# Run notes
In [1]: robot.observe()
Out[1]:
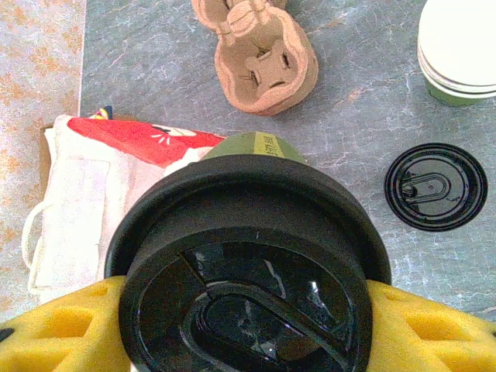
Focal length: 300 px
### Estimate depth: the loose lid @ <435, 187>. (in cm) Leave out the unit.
31.4

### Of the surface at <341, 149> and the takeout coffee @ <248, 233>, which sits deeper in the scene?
surface at <341, 149>

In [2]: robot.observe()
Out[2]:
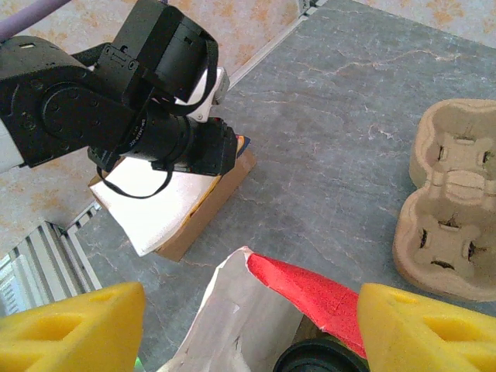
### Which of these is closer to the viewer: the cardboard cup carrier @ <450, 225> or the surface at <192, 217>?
cardboard cup carrier @ <450, 225>

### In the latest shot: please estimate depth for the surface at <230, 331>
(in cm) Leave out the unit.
20.9

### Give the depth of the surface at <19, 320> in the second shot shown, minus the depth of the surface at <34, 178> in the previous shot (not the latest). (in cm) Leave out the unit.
-56.7

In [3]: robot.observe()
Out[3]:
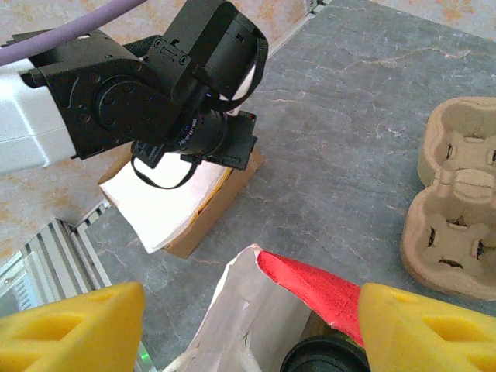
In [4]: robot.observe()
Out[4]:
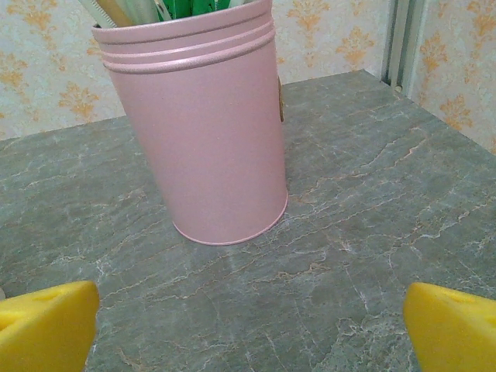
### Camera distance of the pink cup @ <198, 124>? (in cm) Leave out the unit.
17.3

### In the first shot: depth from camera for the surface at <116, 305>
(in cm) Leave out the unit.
7.5

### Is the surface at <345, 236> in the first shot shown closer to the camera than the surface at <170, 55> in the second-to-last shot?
Yes

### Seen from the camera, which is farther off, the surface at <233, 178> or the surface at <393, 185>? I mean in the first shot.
surface at <393, 185>

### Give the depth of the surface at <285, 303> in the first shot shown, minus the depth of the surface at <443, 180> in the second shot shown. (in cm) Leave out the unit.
-24.0

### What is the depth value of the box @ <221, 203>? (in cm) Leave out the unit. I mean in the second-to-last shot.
46.9

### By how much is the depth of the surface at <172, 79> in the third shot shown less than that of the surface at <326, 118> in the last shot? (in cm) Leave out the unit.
16.3

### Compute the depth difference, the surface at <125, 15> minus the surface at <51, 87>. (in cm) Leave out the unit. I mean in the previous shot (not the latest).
31.0

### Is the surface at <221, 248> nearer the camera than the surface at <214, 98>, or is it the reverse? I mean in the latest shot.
surface at <214, 98>

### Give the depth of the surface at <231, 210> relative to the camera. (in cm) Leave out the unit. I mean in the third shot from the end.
47.8

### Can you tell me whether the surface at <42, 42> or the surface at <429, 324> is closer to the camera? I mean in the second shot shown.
surface at <429, 324>

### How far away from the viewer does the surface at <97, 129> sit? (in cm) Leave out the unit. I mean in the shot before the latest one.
18.6

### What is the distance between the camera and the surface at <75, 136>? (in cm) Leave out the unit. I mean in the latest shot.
43.7

